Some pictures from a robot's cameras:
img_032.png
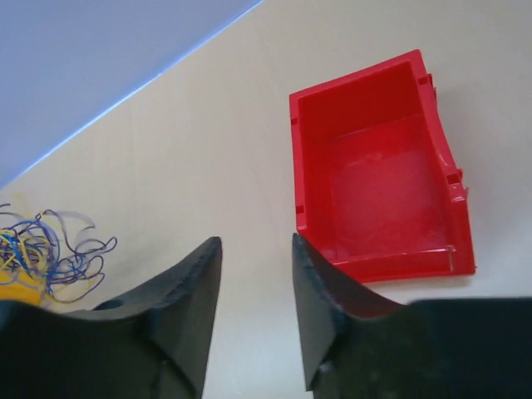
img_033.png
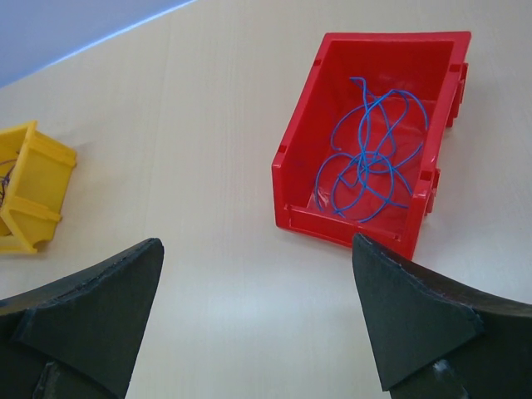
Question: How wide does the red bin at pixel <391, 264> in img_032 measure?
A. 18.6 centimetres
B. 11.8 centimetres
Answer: B

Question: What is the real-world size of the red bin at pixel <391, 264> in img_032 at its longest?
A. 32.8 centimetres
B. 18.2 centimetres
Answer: B

